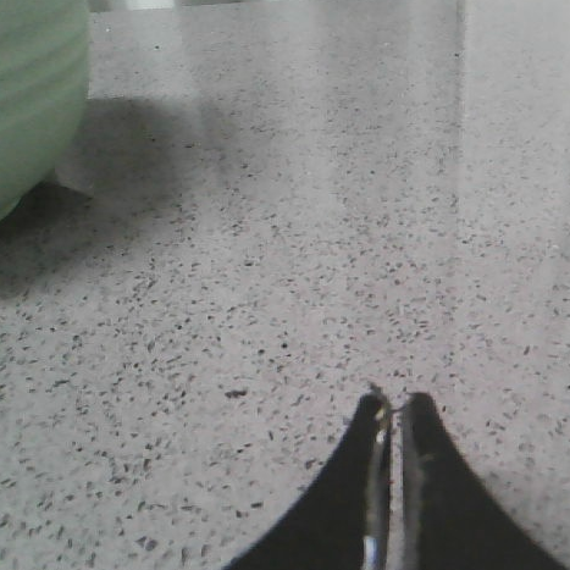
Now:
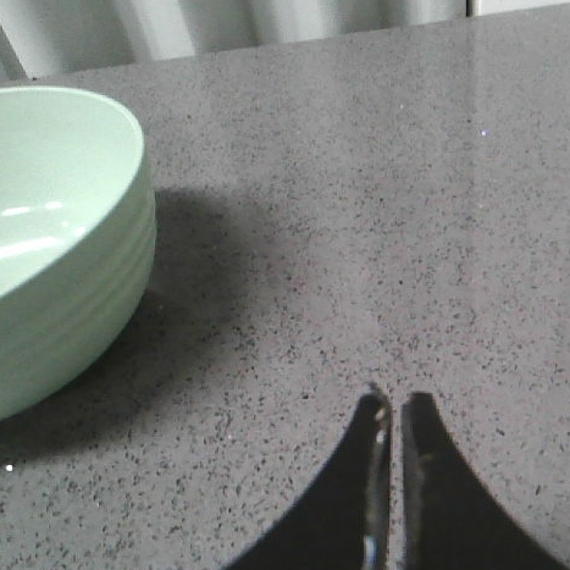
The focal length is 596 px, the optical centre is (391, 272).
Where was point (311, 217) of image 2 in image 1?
[277, 121]
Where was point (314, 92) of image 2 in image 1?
[293, 32]
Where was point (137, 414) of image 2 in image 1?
[40, 274]
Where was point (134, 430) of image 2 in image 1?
[33, 290]
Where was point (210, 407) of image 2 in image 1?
[131, 270]
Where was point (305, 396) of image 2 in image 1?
[248, 262]
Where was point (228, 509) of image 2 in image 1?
[134, 363]
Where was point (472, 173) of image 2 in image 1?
[459, 92]
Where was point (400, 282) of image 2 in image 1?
[372, 172]
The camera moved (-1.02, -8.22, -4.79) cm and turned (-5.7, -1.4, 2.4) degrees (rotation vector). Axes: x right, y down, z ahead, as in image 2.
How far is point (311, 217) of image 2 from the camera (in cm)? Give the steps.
Match in image 1: (277, 121)
Lens distortion: small
Corrected for the turn = (277, 121) rotated by (5.7, 1.4, -2.4) degrees = (281, 62)
Shift in y = 62 - 217 = -155 px
Pixels from centre = 62 - 272 = -210 px
Depth = (focal length · move down - pixels from centre · move ahead) / shift = (596 · (-8.22) - (-210) · (-4.79)) / (-155) = (-4899.12 - 1005.9) / (-155) = -5905.02 / (-155) = 38.1 cm
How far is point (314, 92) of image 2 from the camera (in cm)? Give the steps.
Match in image 1: (293, 32)
Lens distortion: small
Corrected for the turn = (293, 32) rotated by (5.7, 1.4, -2.4) degrees = (292, -35)
Shift in y = -35 - 92 = -127 px
Pixels from centre = -35 - 272 = -307 px
Depth = (focal length · move down - pixels from centre · move ahead) / shift = (596 · (-8.22) - (-307) · (-4.79)) / (-127) = (-4899.12 - 1470.53) / (-127) = -6369.65 / (-127) = 50.2 cm
